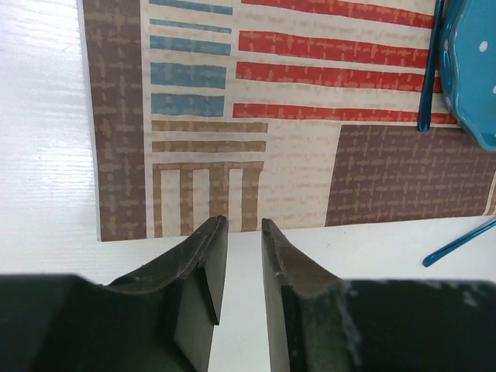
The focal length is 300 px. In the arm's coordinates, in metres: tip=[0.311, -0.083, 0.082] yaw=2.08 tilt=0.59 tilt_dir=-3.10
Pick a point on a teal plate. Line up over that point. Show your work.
Teal plate: at (469, 30)
Going straight down, the gripper lands at: (217, 175)
Gap right in the image: about 0.186 m
Gap up in the image: about 0.095 m
Image right, in the arm's axes = (cos(yaw), sin(yaw)) = (cos(2.08), sin(2.08)) = (-0.487, 0.873)
Image up, in the arm's axes = (-sin(yaw), cos(yaw)) = (-0.873, -0.487)
Move = gap right * image right + gap up * image up = 0.186 * (-0.487, 0.873) + 0.095 * (-0.873, -0.487) = (-0.174, 0.116) m
New position = tip + move = (0.311, -0.083) + (-0.174, 0.116) = (0.137, 0.033) m
Length of the move = sqrt((-0.174)^2 + 0.116^2) = 0.209 m
Lined up already (within 0.02 m)? 0.209 >= 0.02, so no
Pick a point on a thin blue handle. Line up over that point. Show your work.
Thin blue handle: at (426, 98)
Going straight down, the gripper lands at: (217, 175)
Gap right in the image: about 0.171 m
Gap up in the image: about 0.048 m
Image right, in the arm's axes = (cos(yaw), sin(yaw)) = (cos(2.08), sin(2.08)) = (-0.487, 0.873)
Image up, in the arm's axes = (-sin(yaw), cos(yaw)) = (-0.873, -0.487)
Move = gap right * image right + gap up * image up = 0.171 * (-0.487, 0.873) + 0.048 * (-0.873, -0.487) = (-0.125, 0.126) m
New position = tip + move = (0.311, -0.083) + (-0.125, 0.126) = (0.186, 0.043) m
Length of the move = sqrt((-0.125)^2 + 0.126^2) = 0.177 m
Lined up already (within 0.02 m)? 0.177 >= 0.02, so no
